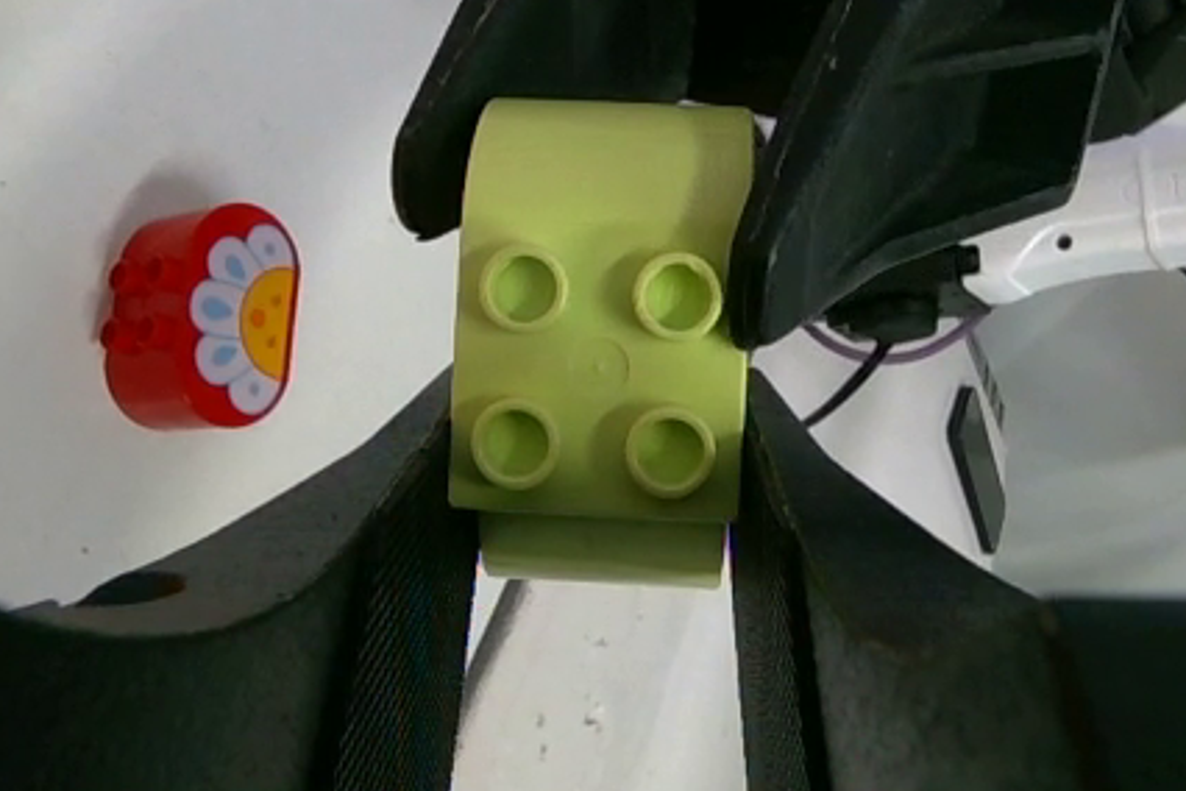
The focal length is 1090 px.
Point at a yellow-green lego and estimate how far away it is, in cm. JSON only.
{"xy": [602, 371], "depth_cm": 11.8}
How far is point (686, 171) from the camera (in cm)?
12.0
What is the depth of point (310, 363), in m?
0.362
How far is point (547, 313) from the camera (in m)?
0.116
